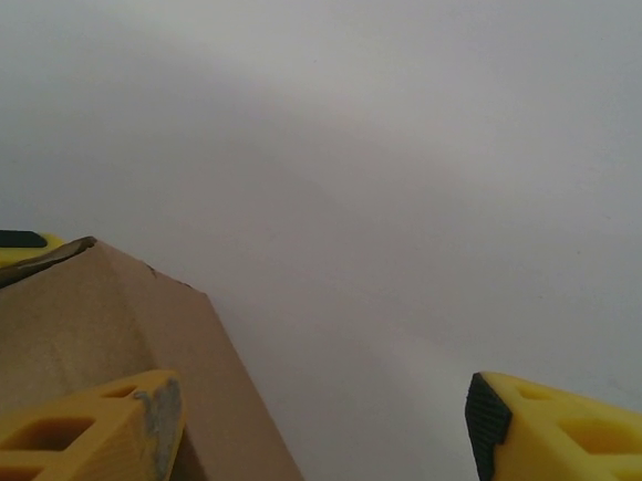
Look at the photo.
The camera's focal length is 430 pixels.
<question>What's the camera depth reading for point <189, 37>? I need it in millimeters. Just the number.</question>
<answer>240</answer>
<question>Any idea how far point <134, 77> is from point <236, 52>? I need it in millimeters. Just the number.</question>
<answer>58</answer>
<question>Estimate the true distance between the cardboard located at <86, 312> and point <417, 337>. I need it in millimeters. Just the number.</question>
<answer>137</answer>
<question>How much distance separates the camera from point <229, 32>? I need it in millimeters. Just the number.</question>
<answer>240</answer>
